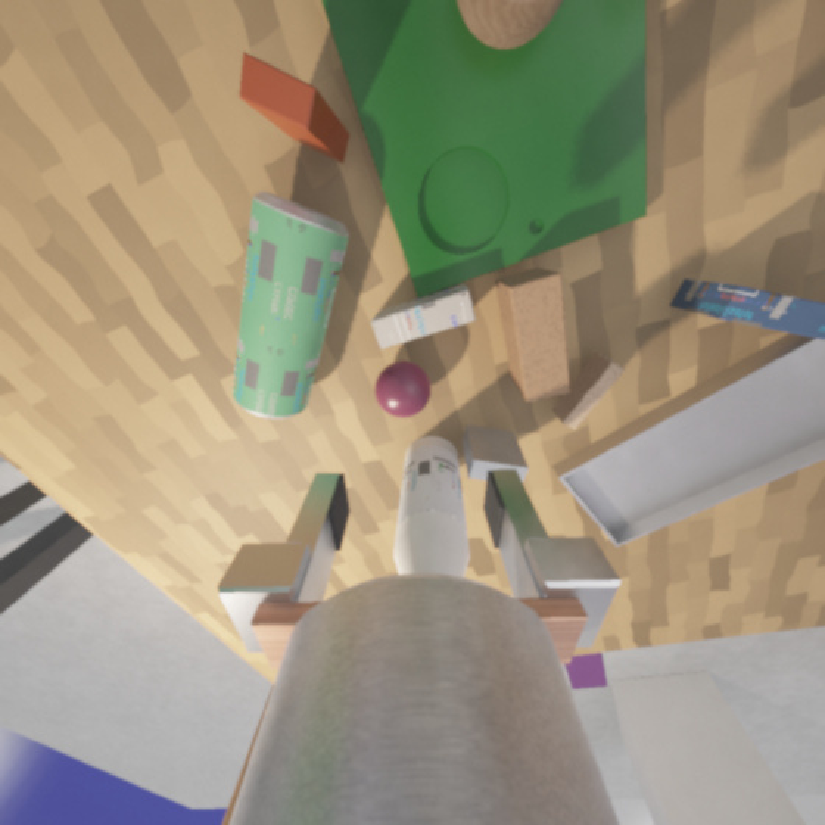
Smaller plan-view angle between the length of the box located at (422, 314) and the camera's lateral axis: 18°
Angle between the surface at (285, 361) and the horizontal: 28°
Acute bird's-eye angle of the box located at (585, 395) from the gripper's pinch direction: 65°
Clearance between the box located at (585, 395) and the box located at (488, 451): 3.6 cm
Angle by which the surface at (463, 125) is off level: 0°
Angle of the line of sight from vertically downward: 28°
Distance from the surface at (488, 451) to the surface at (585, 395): 8.1 cm
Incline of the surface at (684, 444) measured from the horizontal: 0°
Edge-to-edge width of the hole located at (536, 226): 0.9 cm
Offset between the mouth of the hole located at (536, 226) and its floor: 0.4 cm
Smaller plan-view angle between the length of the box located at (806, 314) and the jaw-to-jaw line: 11°
